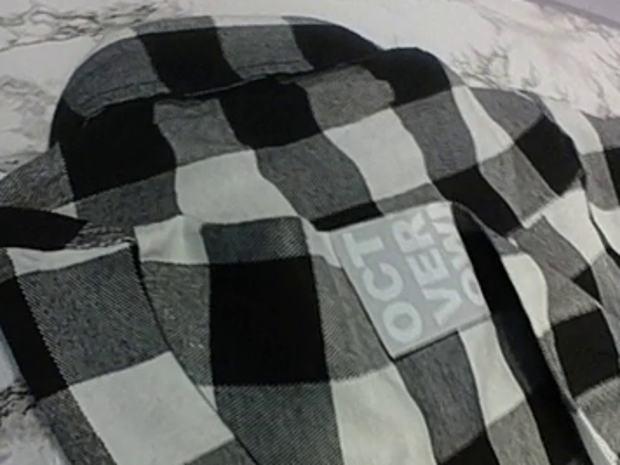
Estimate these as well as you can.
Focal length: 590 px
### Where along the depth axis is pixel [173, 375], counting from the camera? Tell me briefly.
I'd estimate 17.4 cm.

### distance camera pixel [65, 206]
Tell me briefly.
I'd say 17.5 cm.

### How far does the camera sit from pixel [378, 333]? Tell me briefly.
Around 19.7 cm.

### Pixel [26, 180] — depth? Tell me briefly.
About 17.1 cm.

